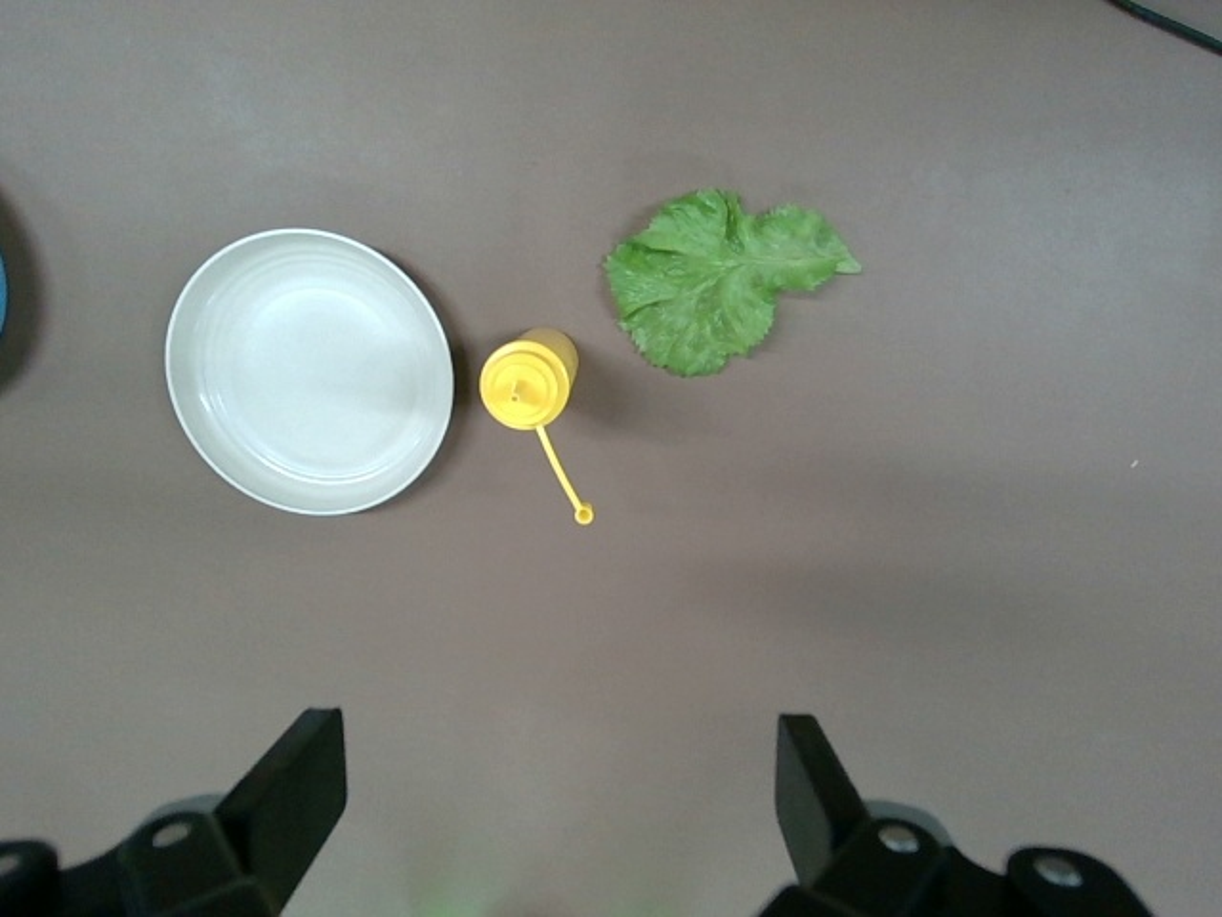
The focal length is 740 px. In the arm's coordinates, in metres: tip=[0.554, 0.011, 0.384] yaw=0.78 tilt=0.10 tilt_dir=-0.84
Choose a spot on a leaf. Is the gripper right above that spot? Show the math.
Leaf: at (718, 277)
Where the gripper would land: (598, 428)
Gap right in the picture ≈ 0.084 m
Gap up in the picture ≈ 0.106 m
Picture right, in the arm's axes = (cos(yaw), sin(yaw)) = (cos(0.78), sin(0.78)) = (0.711, 0.703)
Picture up, in the arm's axes = (-sin(yaw), cos(yaw)) = (-0.703, 0.711)
Move = gap right × picture right + gap up × picture up = 0.084 × (0.711, 0.703) + 0.106 × (-0.703, 0.711) = (-0.015, 0.134) m
Goal = tip + move = (0.554, 0.011) + (-0.015, 0.134) = (0.539, 0.145) m
Length of the move = √((-0.015)² + 0.134²) = 0.135 m
Lined up (within 0.02 m)? 0.135 ≥ 0.02, so no
